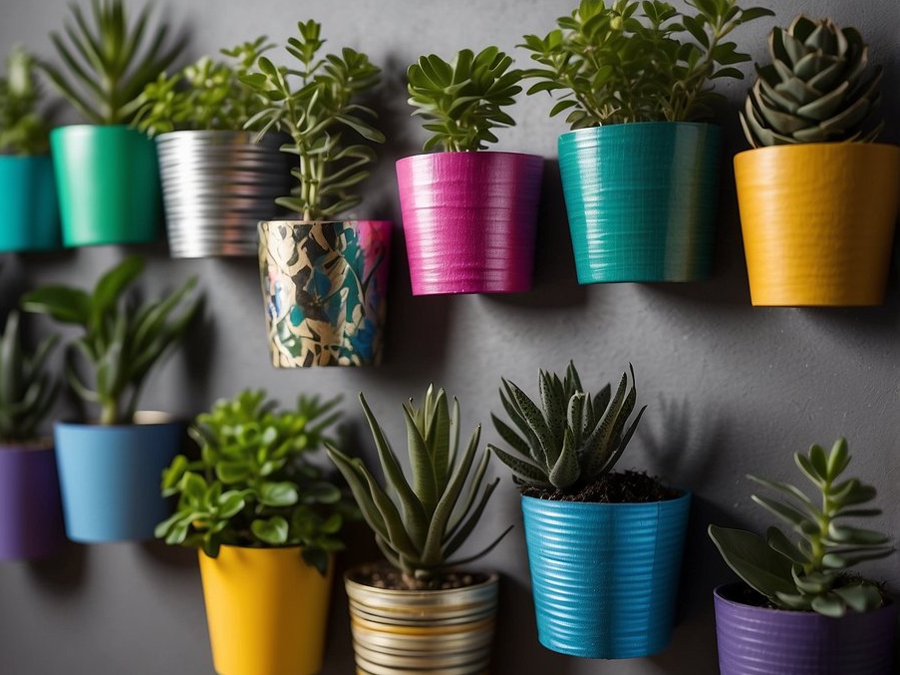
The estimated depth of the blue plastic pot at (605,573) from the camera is 1.22 meters.
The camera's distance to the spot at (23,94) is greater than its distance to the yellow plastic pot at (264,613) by 0.25 meters.
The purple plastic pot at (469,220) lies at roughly 1.27 meters from the camera.
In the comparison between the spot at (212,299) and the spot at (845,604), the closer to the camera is the spot at (845,604).
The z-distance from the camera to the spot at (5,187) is 1.64 meters.
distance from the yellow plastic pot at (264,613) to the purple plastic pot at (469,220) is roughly 0.38 meters
